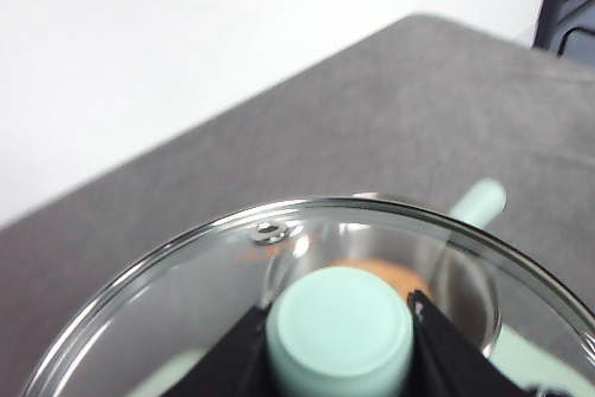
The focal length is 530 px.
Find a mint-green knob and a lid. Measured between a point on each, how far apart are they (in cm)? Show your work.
Mint-green knob: pixel (340, 325), depth ≈ 10.8 cm
Lid: pixel (141, 333), depth ≈ 16.0 cm
Gap across the image ≈ 6.1 cm
Depth gap = 16.0 - 10.8 = 5.2 cm
Straight-line distance = sqrt(gap across the image^2 + depth gap^2) = sqrt(6.1^2 + 5.2^2) = 8.0 cm
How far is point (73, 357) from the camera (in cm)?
15.0
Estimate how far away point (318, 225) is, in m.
0.190
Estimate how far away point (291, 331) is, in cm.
10.7
